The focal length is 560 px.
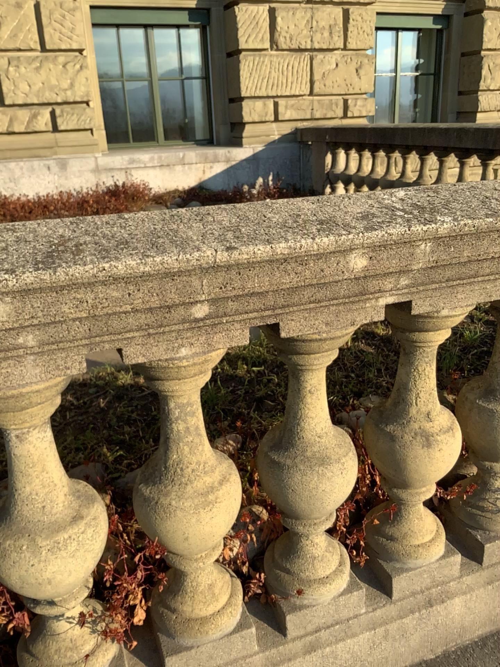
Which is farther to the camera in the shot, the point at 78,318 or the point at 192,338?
the point at 192,338

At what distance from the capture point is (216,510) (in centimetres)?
99

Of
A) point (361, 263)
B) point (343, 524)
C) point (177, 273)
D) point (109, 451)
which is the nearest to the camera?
point (177, 273)

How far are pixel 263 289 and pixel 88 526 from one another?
50cm

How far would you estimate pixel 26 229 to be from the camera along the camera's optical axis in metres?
0.78

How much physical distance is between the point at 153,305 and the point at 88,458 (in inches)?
38.6

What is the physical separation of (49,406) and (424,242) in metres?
0.63

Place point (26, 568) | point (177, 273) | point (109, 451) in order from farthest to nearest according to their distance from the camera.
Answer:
point (109, 451), point (26, 568), point (177, 273)

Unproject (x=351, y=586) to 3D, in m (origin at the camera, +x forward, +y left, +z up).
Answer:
(1.22, -0.22, -0.57)

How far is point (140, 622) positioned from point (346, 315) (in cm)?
71

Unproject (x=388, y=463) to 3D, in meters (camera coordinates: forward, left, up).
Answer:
(1.17, -0.29, -0.29)

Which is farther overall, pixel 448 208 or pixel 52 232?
pixel 448 208

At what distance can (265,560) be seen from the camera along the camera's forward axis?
1213 millimetres

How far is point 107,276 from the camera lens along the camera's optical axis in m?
0.69

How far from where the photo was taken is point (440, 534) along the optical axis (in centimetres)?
128

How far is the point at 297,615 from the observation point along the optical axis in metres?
1.16

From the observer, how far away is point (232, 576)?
118 cm

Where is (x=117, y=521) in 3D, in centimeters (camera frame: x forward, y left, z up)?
(113, 27, -39)

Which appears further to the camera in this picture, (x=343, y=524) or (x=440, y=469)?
(x=343, y=524)

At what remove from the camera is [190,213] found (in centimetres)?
83

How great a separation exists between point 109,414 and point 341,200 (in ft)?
4.05

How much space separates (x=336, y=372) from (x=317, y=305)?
118 cm

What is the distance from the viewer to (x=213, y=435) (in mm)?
1700
